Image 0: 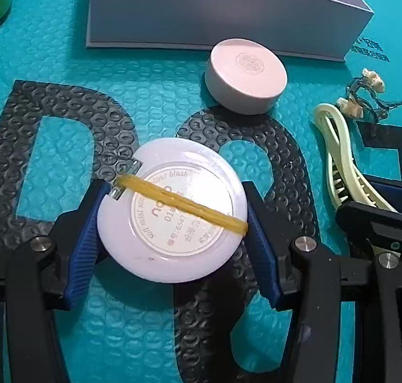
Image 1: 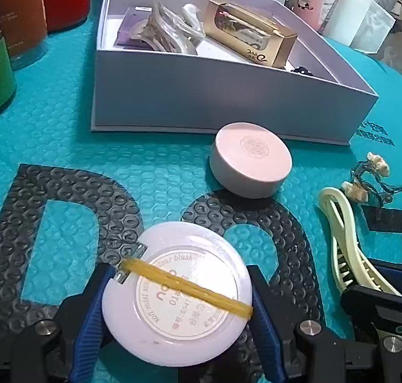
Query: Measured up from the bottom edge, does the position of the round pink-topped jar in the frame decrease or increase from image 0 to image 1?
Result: Decrease.
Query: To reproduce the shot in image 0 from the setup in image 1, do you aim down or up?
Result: Down.
